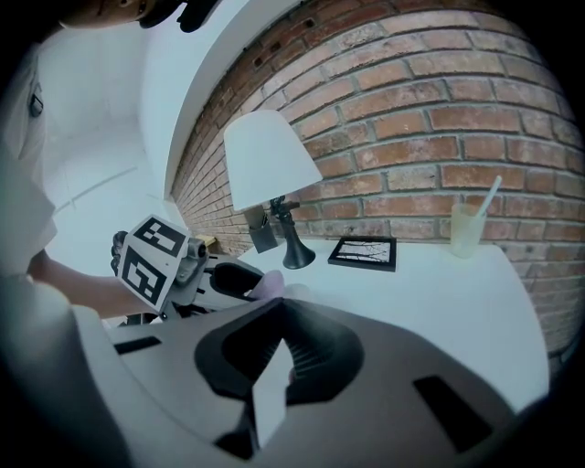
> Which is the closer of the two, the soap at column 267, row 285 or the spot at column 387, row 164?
The soap at column 267, row 285.
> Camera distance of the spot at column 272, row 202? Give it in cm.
Its depth is about 32.3 cm.
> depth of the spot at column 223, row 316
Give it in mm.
Close to 70 mm.
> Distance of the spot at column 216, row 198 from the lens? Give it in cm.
That's 77.6 cm.
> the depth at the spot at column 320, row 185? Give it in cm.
Depth: 36.4 cm.
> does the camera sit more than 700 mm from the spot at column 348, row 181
no
